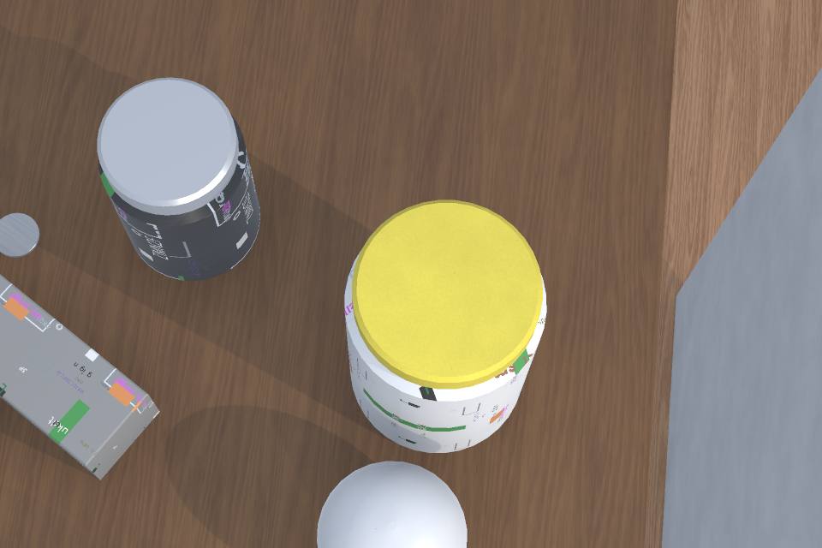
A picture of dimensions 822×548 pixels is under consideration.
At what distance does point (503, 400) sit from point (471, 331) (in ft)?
0.202

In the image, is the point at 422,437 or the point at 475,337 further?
the point at 422,437

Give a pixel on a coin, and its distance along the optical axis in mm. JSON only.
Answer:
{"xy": [18, 235], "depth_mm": 751}

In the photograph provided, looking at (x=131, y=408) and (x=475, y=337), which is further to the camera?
(x=131, y=408)

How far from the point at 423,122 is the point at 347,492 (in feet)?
0.681

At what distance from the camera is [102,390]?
69.1 centimetres

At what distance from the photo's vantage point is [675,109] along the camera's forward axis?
1807 millimetres

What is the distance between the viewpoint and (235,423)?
0.726 metres

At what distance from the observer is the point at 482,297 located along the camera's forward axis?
0.604 meters

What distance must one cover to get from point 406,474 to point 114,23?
0.957ft

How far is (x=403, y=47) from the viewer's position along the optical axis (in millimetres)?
786

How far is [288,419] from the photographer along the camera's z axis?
72.7 cm

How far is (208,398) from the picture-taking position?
73.0cm

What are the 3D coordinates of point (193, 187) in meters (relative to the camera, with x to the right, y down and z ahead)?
(-0.092, -0.037, 0.648)

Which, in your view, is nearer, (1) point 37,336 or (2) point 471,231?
(2) point 471,231

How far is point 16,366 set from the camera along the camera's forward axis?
0.694 meters

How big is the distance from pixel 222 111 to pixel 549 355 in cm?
20.1

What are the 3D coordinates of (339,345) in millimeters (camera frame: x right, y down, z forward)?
(-35, 35, 739)
